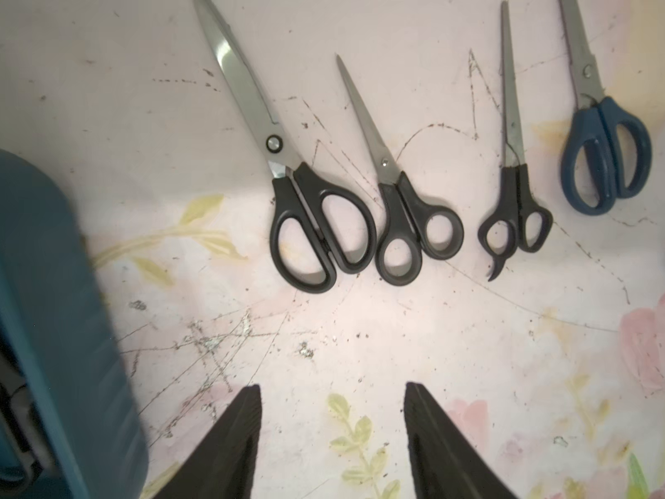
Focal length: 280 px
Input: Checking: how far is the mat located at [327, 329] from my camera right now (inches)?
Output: The depth is 7.7 in.
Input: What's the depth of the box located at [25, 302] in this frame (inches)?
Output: Maybe 4.4 in.
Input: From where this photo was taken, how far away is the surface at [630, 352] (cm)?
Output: About 23.2 cm.
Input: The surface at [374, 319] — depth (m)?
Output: About 0.197 m from the camera.
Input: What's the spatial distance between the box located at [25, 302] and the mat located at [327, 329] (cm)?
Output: Looks like 14.8 cm.
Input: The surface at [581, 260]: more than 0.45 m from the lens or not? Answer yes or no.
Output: no
